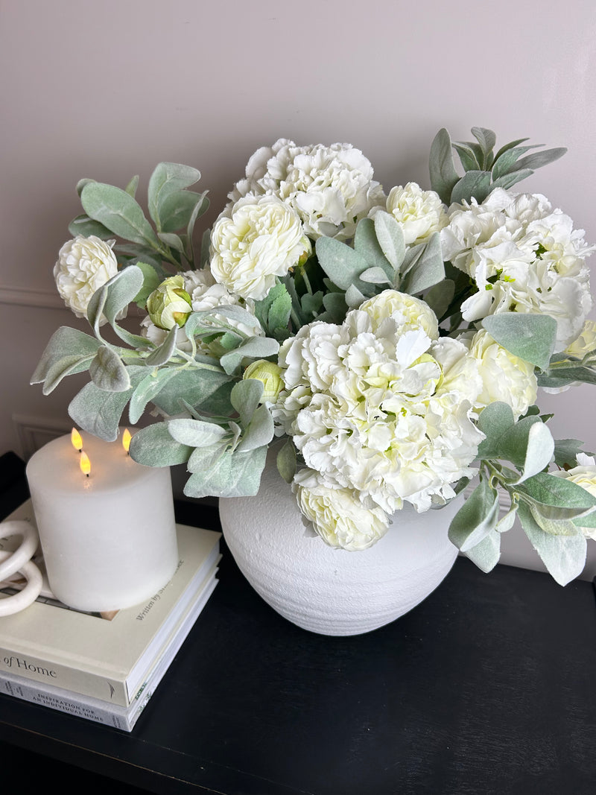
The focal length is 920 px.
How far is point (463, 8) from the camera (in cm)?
93.9
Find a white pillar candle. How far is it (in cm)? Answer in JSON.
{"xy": [103, 524], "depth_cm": 94.9}
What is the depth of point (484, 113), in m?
0.980
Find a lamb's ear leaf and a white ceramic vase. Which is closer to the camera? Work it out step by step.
Lamb's ear leaf: at (524, 335), depth ≈ 73.4 cm
White ceramic vase: at (331, 570), depth ≈ 90.2 cm
Compare the depths: 73.4 < 90.2
Closer: lamb's ear leaf
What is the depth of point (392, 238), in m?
0.810
